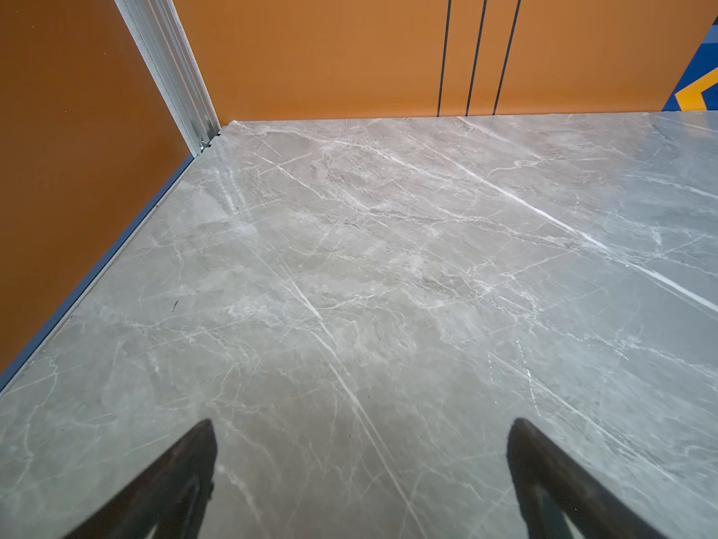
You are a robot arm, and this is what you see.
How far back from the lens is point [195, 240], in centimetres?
28 centimetres, roughly.
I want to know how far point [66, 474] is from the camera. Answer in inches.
Depth: 6 inches.
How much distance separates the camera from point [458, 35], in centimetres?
I'd say 36 centimetres.
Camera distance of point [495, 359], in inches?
It's 7 inches away.
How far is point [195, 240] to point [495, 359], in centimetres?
About 26 centimetres.
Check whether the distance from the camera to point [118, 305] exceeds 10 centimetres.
yep
